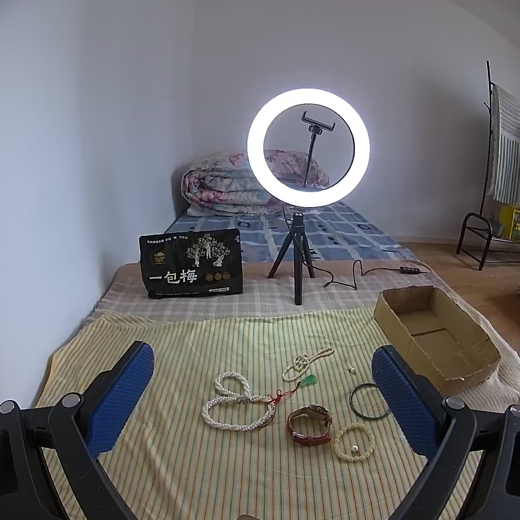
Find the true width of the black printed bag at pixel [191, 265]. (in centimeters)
Probably around 15.0 cm.
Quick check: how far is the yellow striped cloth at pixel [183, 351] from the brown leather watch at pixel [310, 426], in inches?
They're about 9.9 in apart.
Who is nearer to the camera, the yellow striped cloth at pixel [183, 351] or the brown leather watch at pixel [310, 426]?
I'd say the brown leather watch.
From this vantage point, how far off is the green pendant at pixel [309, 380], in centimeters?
38.5 cm.
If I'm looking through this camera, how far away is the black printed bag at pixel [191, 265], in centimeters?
Roughly 58.9 cm from the viewpoint.
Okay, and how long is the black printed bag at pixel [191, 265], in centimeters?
23.8 cm end to end.
